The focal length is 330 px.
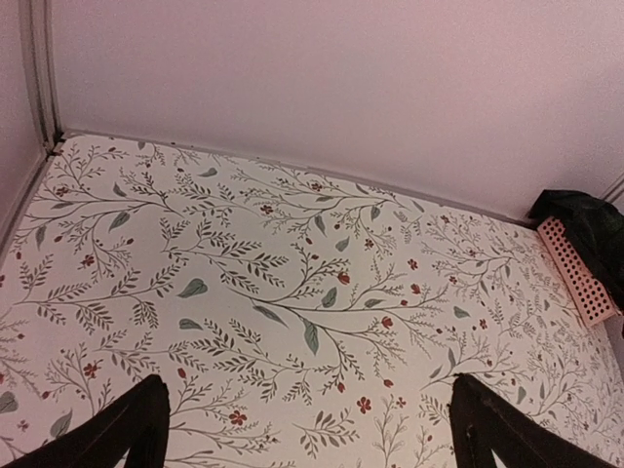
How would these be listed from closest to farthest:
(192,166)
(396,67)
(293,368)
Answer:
1. (293,368)
2. (396,67)
3. (192,166)

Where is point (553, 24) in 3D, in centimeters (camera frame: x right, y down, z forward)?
(34.1, -28.6, 31.5)

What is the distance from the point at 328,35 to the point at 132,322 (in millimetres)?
373

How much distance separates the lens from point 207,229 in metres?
0.365

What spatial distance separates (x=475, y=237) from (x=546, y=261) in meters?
0.240

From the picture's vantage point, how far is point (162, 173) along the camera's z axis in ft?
1.284

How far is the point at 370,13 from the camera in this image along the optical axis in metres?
0.324

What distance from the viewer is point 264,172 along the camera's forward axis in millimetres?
454

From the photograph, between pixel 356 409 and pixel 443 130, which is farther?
pixel 443 130

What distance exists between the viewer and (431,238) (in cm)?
49.6

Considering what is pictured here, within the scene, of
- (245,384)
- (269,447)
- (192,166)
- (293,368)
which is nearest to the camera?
(269,447)

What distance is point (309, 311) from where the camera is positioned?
1.144ft

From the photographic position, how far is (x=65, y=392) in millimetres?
210

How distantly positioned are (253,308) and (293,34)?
30.9cm

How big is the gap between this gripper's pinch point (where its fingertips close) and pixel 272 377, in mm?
220

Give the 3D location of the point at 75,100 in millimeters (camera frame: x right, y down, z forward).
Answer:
(-324, -179, 360)

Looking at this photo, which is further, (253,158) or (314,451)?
(253,158)

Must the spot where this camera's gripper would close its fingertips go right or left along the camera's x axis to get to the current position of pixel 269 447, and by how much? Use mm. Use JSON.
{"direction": "left", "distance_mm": 35}

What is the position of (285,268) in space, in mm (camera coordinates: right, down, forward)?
(-27, 44, 372)

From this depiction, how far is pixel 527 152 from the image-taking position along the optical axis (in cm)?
51.0

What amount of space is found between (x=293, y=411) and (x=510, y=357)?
0.337 metres

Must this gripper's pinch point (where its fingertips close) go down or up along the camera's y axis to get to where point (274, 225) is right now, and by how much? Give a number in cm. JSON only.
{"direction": "up", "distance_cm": 5.6}

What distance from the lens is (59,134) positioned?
38.9 centimetres

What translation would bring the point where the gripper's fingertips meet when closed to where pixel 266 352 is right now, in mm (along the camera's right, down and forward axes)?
(-41, 67, 212)

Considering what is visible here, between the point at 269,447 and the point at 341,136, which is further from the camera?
the point at 341,136

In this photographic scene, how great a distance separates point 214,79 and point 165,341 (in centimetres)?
30.8

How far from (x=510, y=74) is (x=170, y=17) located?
1.503 ft
